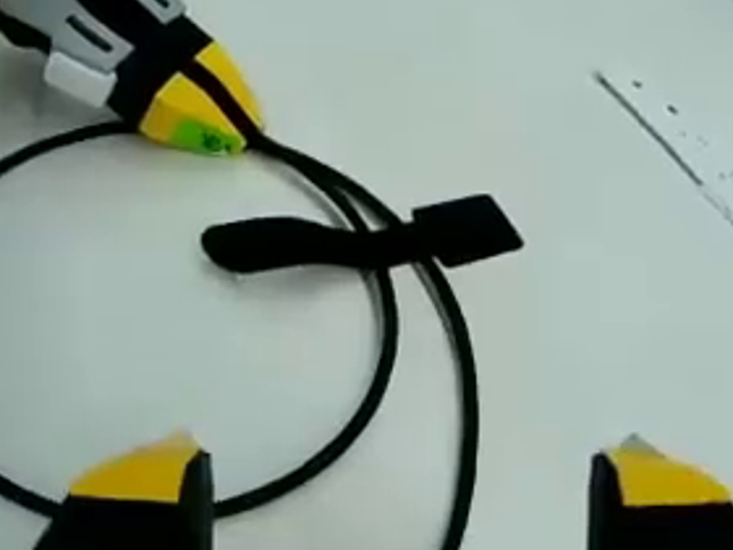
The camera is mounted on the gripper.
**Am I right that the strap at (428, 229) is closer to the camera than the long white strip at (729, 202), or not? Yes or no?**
yes

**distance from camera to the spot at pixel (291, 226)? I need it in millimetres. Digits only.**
205

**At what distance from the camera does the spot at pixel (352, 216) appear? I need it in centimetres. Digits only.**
23.4

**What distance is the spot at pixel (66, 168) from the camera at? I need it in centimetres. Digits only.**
22.2

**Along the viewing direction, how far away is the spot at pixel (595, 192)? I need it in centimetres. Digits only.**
28.0

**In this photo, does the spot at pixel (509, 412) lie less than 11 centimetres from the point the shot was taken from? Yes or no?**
no

